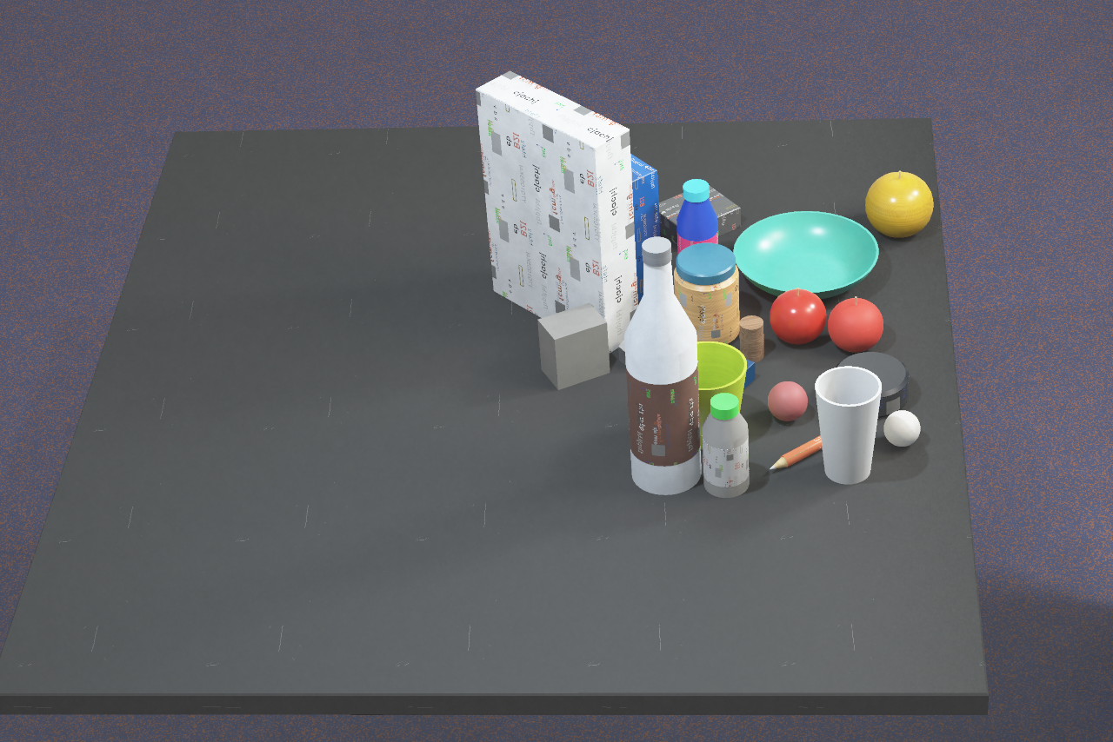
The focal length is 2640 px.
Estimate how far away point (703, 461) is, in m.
2.894
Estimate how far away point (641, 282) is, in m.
3.132
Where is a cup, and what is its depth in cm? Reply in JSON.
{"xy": [848, 421], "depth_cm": 278.7}
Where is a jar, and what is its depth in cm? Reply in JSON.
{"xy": [709, 290], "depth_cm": 300.4}
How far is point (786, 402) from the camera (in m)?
2.914
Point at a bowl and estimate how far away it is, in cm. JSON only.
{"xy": [806, 253], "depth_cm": 319.7}
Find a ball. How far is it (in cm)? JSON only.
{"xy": [787, 400], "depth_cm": 291.4}
